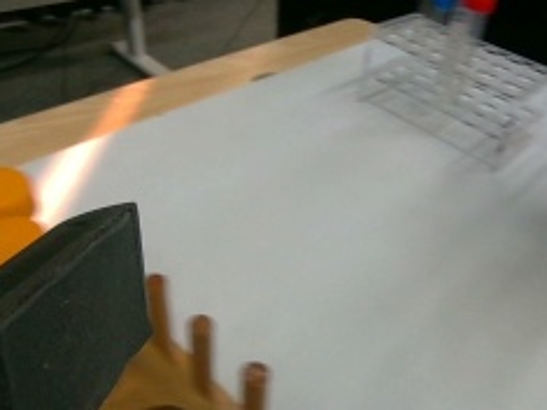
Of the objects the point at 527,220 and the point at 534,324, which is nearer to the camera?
the point at 534,324

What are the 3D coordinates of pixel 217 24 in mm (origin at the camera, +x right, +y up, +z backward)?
(-238, 796, -2280)

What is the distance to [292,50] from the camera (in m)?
0.630

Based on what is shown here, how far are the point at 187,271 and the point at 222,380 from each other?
7.8 centimetres

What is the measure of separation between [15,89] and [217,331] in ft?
5.643

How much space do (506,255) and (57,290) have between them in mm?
326

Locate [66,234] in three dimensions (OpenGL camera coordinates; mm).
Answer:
(-31, -4, -81)

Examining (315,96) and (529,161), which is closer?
(529,161)

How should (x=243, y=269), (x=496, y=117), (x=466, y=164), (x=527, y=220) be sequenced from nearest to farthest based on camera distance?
(x=243, y=269) → (x=527, y=220) → (x=496, y=117) → (x=466, y=164)

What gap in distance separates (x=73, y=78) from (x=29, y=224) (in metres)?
1.818

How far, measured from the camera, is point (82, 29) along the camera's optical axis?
2.134 m

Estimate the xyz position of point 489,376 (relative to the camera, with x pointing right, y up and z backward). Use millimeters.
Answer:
(117, -93, -261)

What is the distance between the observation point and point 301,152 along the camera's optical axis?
16.54 inches

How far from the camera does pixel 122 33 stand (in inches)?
83.67

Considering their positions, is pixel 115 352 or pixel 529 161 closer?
pixel 115 352

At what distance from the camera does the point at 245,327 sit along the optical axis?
0.931 feet

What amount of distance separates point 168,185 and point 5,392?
1.055 ft

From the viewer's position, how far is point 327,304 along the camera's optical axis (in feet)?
0.975

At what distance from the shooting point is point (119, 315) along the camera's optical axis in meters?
0.085

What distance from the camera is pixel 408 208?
368mm

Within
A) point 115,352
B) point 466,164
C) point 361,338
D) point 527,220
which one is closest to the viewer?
point 115,352

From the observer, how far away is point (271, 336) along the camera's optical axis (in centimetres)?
28.0

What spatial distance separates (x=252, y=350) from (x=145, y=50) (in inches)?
70.85
